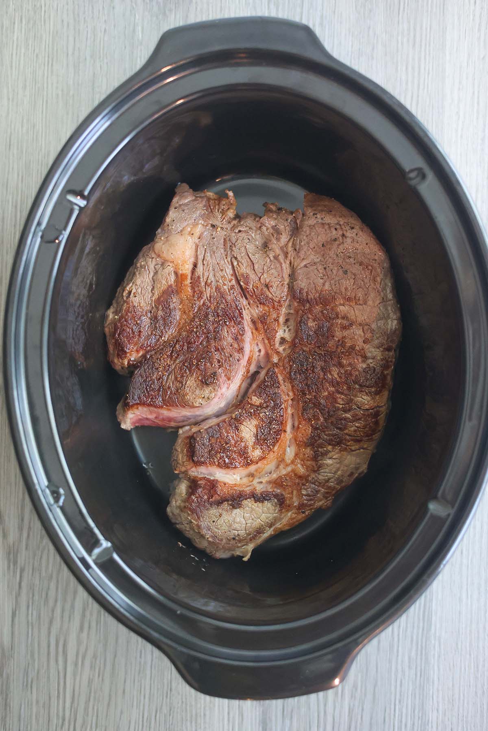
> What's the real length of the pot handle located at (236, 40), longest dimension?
About 8.7 centimeters, I think.
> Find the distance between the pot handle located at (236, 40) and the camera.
About 32.5 centimeters.
